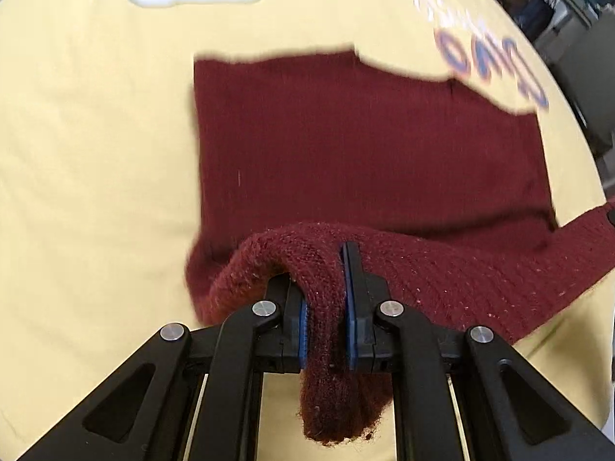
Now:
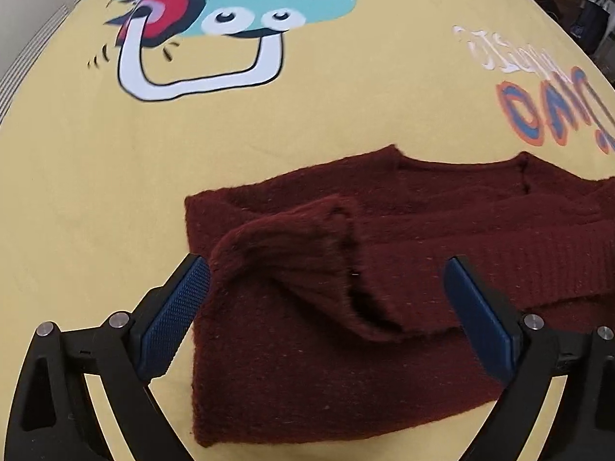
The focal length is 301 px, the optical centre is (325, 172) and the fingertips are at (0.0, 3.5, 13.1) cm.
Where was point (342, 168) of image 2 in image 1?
[313, 56]
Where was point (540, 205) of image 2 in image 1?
[463, 111]
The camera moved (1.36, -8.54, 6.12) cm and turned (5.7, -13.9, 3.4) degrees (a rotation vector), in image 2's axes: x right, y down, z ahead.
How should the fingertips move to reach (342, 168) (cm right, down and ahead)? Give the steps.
Match in image 1: (313, 56)
Lens distortion: too large to triangulate
Depth ≈ 25.7 cm
Right of the camera = (x − centre x) × depth / focal length = (342 − 325) × 25.7 / 301 = 1.5 cm
Down from the camera = (y − centre y) × depth / focal length = (168 − 172) × 25.7 / 301 = -0.3 cm
Offset = (right, down, depth) − fingertips = (1.5, -0.3, 25.7) − (0.0, 3.5, 13.1) = (1.5, -3.8, 12.6) cm
Is that point where the fingertips would close? no
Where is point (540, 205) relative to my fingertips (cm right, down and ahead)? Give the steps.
Match in image 1: (463, 111)
Lens distortion: too large to triangulate
Depth ≈ 24.6 cm
Right of the camera ≈ 21.7 cm
Down from the camera ≈ 3.3 cm
Offset = (right, down, depth) − fingertips = (21.7, 3.3, 24.6) − (0.0, 3.5, 13.1) = (21.7, -0.2, 11.5) cm
Is that point where the fingertips would close? no
